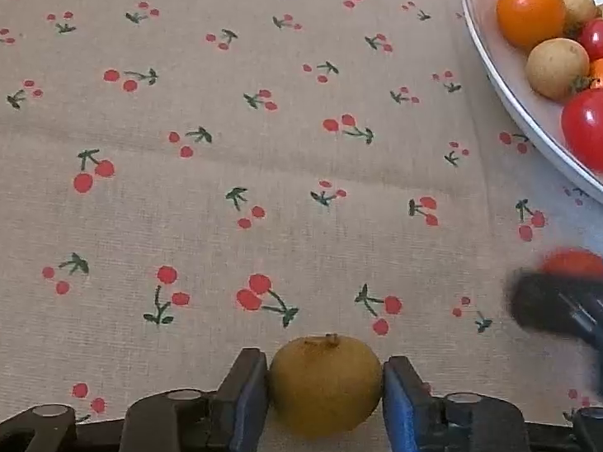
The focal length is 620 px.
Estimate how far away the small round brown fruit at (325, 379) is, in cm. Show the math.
Physical size ≈ 2.6 cm
Opposite edges: (319, 335), (334, 436)
Apparent size = sqrt((334 - 319)^2 + (436 - 335)^2) = 102 px
Depth = focal length * physical size / apparent size = 620 * 2.6 / 102 = 15.8 cm
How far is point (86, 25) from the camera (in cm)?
21.4
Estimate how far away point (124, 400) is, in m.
0.157
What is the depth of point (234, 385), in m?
0.127
